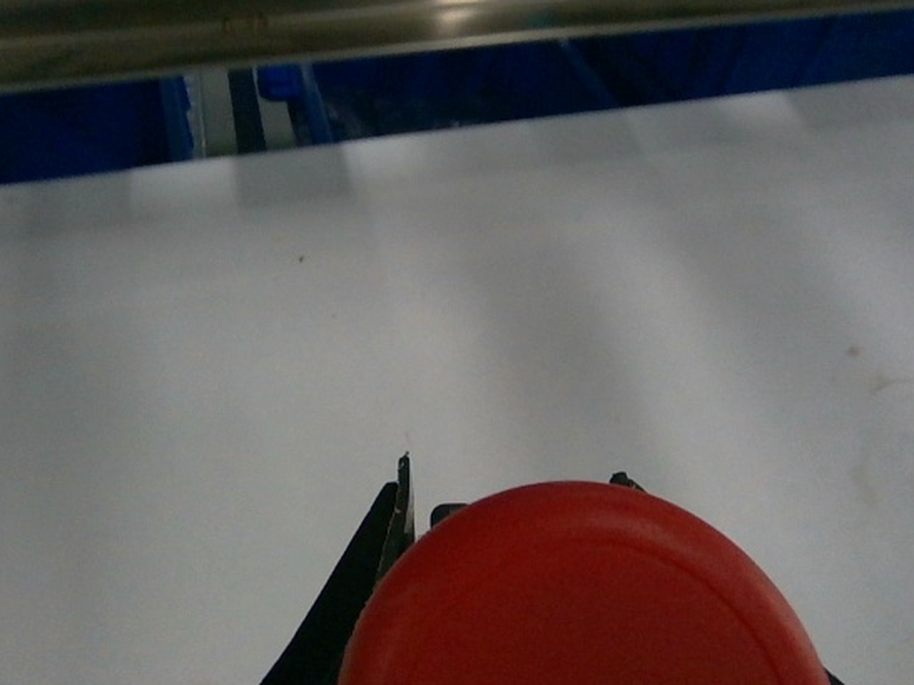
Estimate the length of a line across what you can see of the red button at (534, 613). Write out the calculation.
True span ~ 4.0 cm
Edge pixels: (361, 613), (794, 613)
Span in the image = 794 - 361 = 433 px
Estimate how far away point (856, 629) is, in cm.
24.6
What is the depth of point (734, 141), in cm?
37.4
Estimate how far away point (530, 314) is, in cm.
30.2
